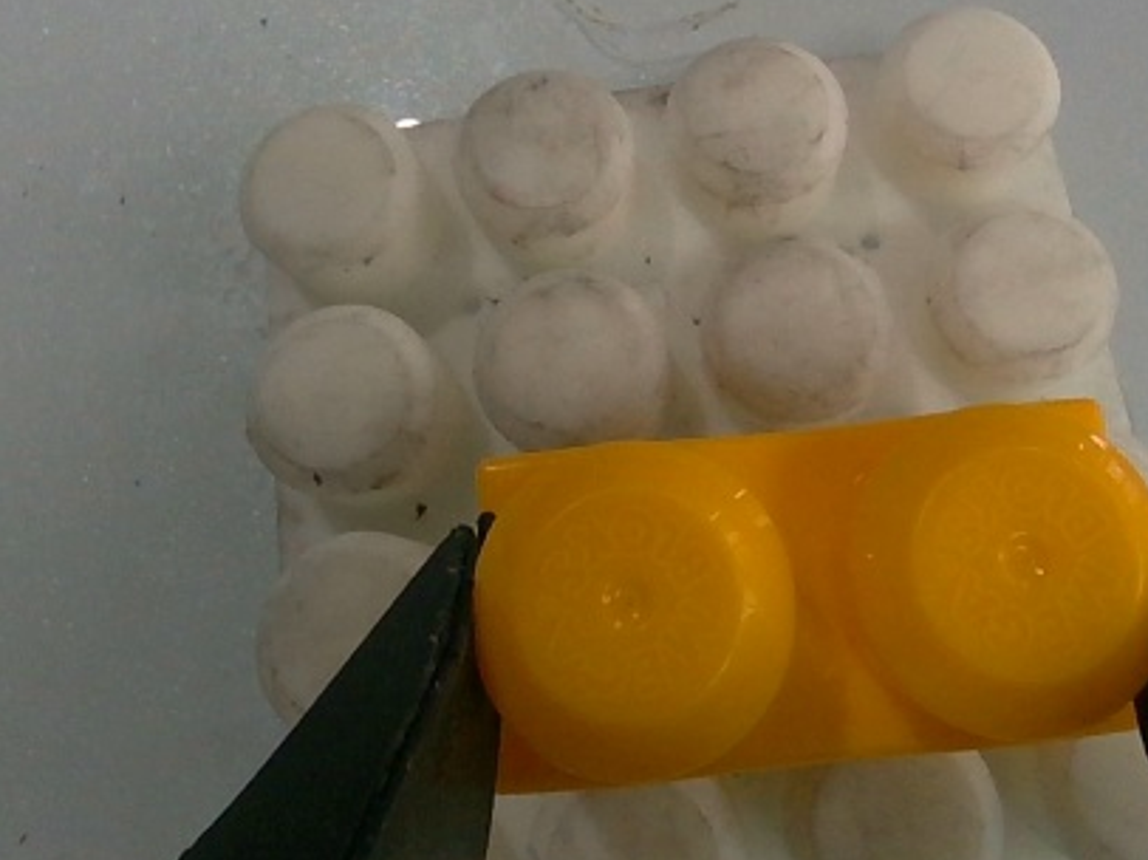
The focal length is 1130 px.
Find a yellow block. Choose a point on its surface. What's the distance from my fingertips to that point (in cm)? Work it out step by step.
Where the fingertips would meet: pixel (774, 514), depth ≈ 10.2 cm
Yellow block: pixel (931, 584), depth ≈ 9.0 cm
Forward = object depth - fingertip depth = 9.0 - 10.2 = -1.2 cm
Right of the fingertips ≈ 1.2 cm
Down from the fingertips ≈ 0.3 cm
Distance = sqrt(forward^2 + right^2 + down^2) = sqrt((-1.2)^2 + 1.2^2 + 0.3^2) = 1.7 cm
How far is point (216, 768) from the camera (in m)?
0.168
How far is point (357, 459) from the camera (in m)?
0.152
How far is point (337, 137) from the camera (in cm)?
16.8
